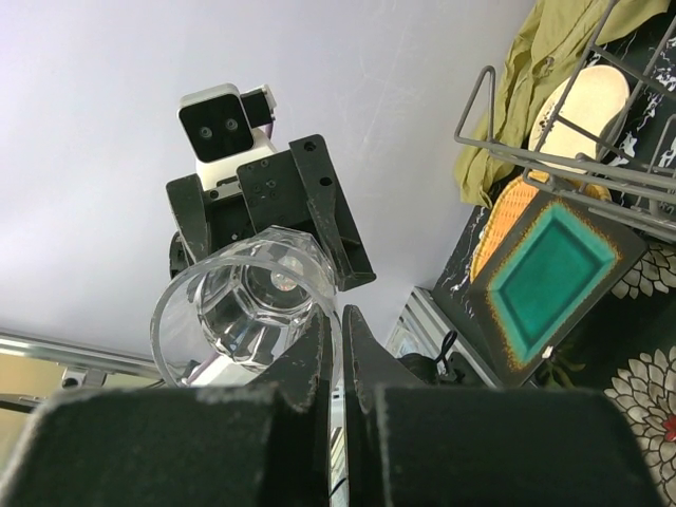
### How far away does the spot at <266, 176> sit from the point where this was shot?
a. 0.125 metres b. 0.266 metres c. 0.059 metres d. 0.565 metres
b

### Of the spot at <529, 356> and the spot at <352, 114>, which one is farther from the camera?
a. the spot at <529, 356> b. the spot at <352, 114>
b

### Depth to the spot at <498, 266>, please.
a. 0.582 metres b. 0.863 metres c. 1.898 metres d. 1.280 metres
a

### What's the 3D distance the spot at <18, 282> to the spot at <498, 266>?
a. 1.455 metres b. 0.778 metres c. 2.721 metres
b

